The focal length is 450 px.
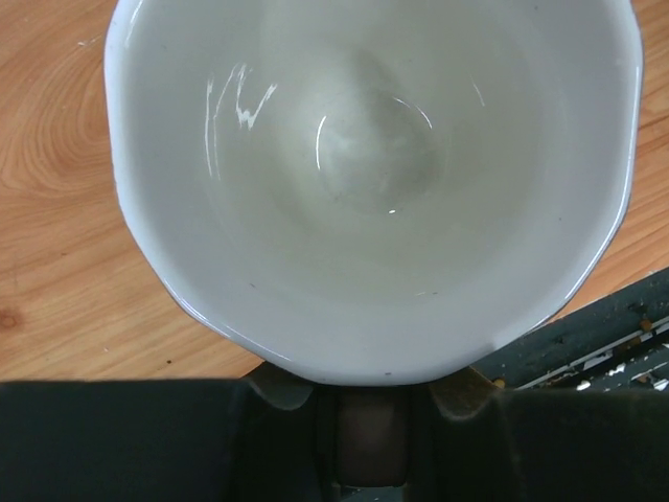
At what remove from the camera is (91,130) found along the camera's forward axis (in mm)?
197

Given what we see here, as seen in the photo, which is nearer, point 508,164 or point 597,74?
point 597,74

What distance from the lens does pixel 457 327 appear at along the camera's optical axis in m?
0.079

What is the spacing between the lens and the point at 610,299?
8.43 inches

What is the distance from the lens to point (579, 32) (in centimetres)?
8.3

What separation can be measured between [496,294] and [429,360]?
0.065 feet

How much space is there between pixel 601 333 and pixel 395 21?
19.1 centimetres

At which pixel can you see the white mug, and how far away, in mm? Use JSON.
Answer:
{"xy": [376, 158], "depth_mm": 138}

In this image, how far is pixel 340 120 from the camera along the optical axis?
0.136m

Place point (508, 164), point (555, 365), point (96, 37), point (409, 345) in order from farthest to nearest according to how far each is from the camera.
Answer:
point (555, 365), point (96, 37), point (508, 164), point (409, 345)

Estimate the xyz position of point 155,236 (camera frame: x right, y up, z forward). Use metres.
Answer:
(-0.031, 0.002, 0.080)

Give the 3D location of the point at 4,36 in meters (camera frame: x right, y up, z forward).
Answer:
(-0.129, 0.085, 0.190)

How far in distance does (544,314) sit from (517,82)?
0.180 ft

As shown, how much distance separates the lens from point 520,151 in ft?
0.332

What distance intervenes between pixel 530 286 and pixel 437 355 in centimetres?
2.3

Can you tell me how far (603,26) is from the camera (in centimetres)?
7.9

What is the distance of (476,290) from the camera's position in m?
0.087

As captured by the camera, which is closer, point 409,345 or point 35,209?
point 409,345
